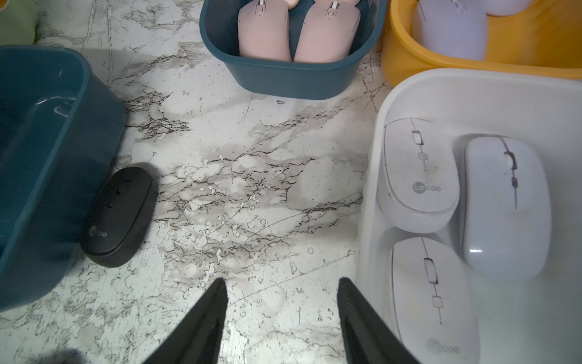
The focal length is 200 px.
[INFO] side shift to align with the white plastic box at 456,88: right 133 millimetres
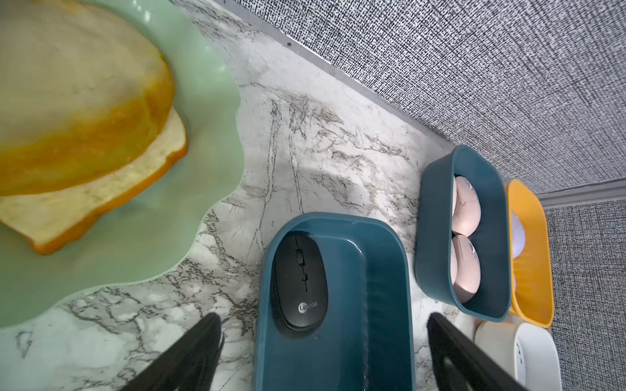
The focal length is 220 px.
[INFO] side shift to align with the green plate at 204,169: left 102 millimetres
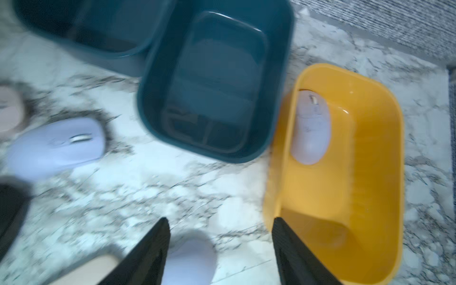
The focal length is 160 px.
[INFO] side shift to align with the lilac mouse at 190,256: left 44 millimetres
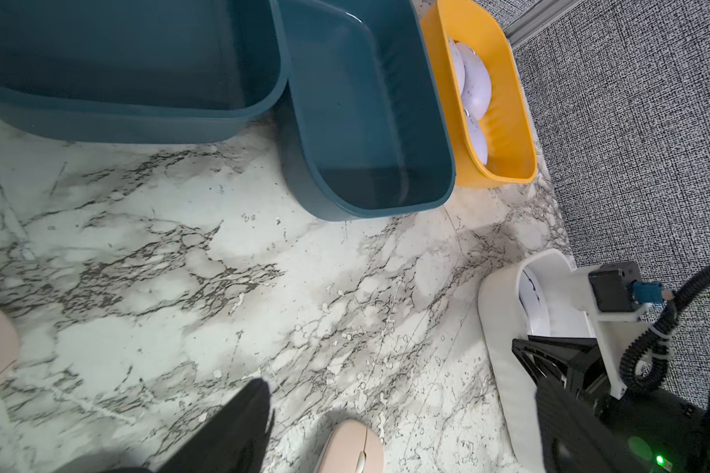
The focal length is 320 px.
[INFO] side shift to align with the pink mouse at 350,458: left 34 millimetres
